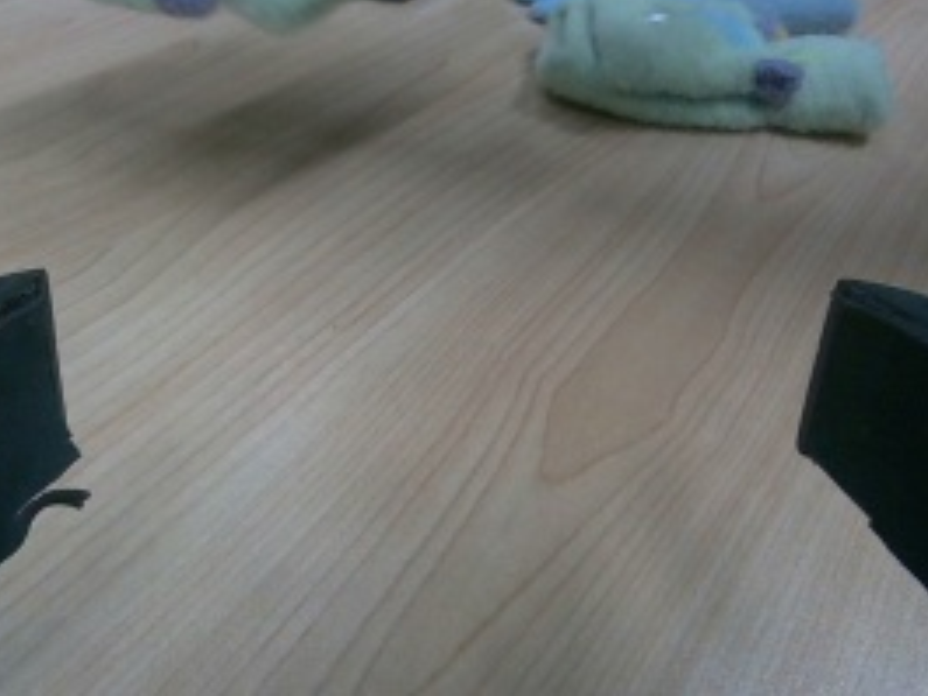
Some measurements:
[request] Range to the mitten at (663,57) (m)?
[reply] approximately 0.248 metres
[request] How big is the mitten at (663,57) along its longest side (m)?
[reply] approximately 0.111 metres
